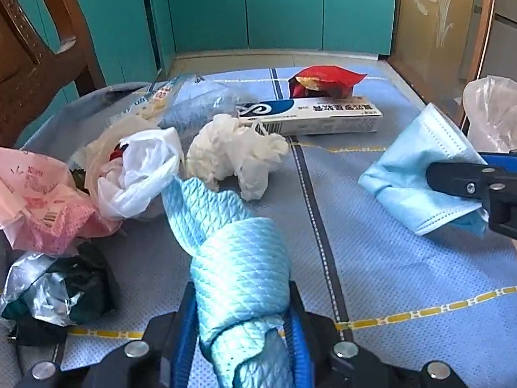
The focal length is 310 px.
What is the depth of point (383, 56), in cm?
159.8
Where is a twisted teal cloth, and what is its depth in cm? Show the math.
Location: (239, 268)
Edges: (198, 319), (288, 296)
Size in the image = √((288 - 198)² + (319 - 296)²) = 93 px
Physical size ≈ 3.0 cm
Distance from the camera = focal length · physical size / size in the image = 310 · 3.0 / 93 = 10.0 cm
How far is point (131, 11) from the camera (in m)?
1.01
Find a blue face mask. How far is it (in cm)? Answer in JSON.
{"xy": [398, 183], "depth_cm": 16.5}
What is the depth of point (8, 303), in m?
0.13
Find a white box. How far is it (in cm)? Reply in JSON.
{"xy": [309, 114], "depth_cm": 25.6}
